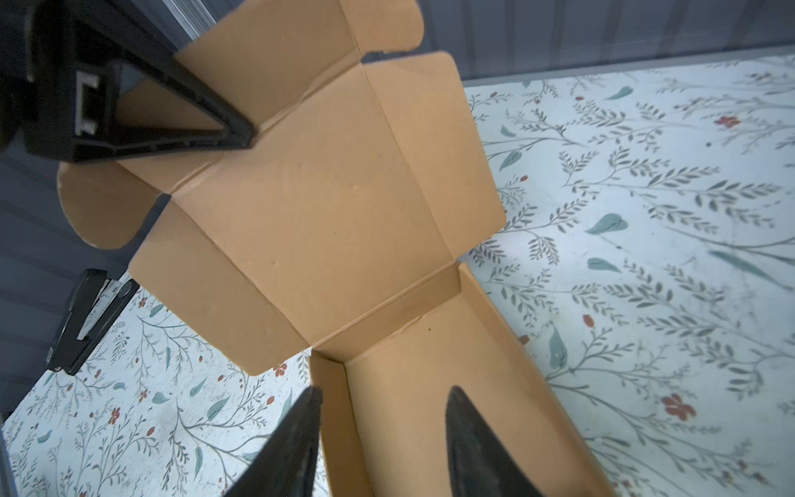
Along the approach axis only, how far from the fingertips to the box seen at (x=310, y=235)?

5 in

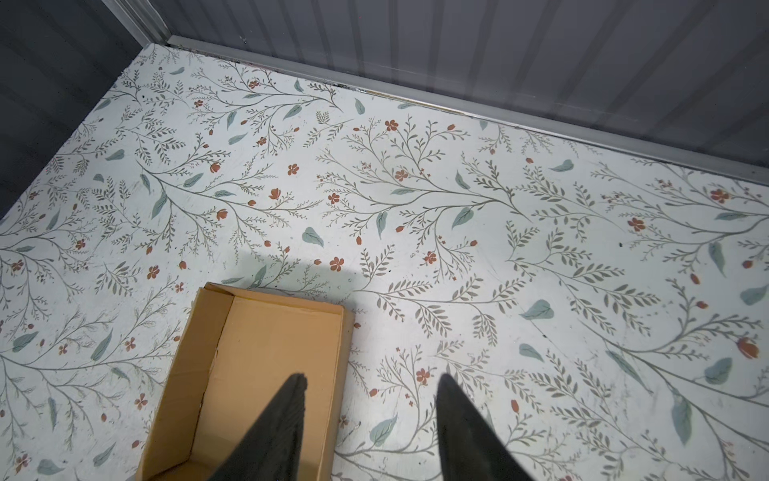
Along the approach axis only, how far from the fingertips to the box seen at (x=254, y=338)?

6 in

